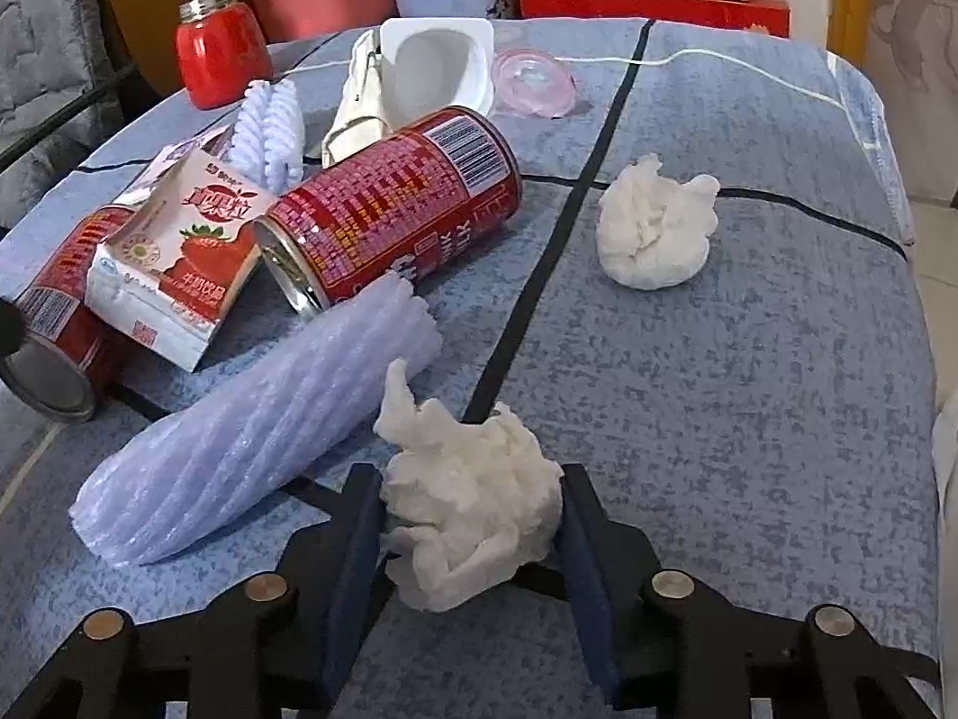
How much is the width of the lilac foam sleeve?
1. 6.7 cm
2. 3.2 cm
2.
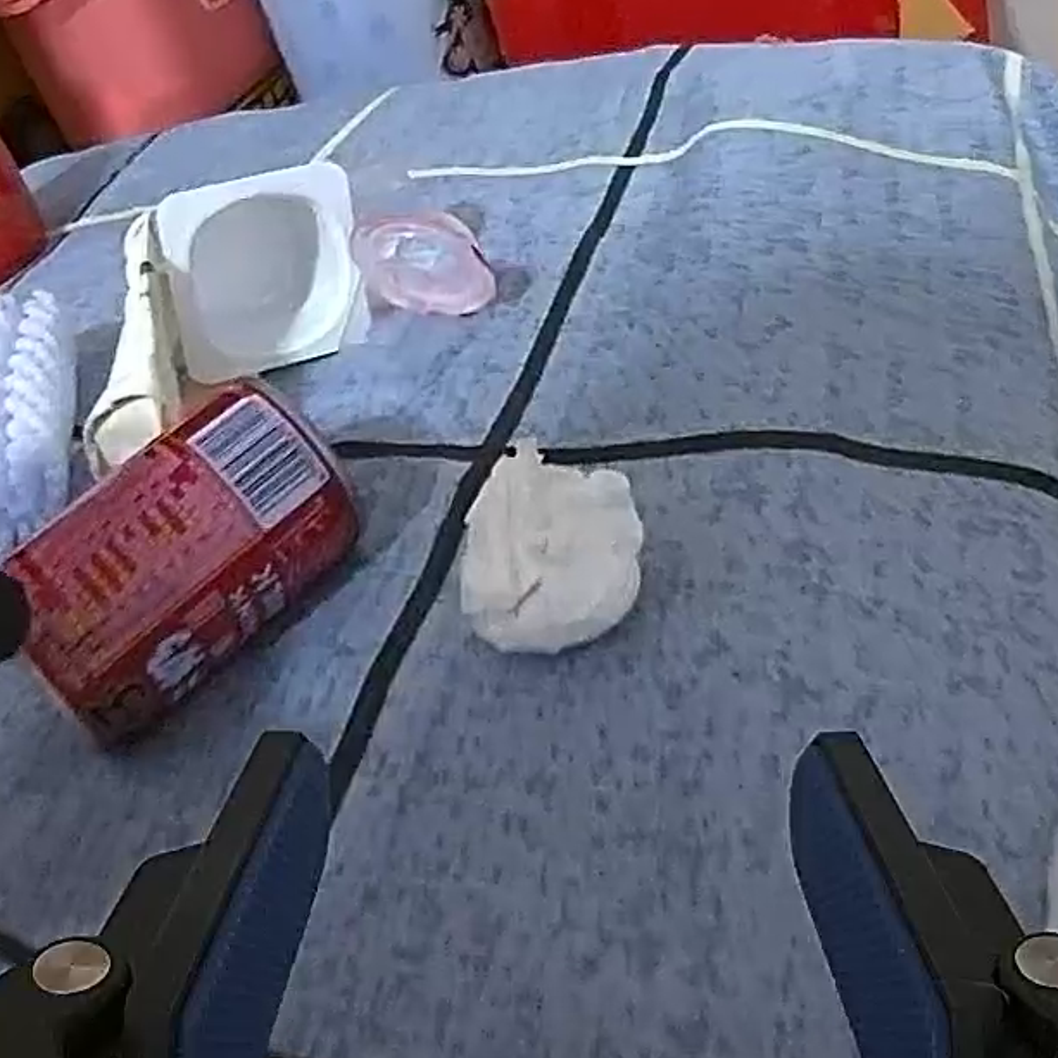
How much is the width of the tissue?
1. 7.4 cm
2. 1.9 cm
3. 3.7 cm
3.
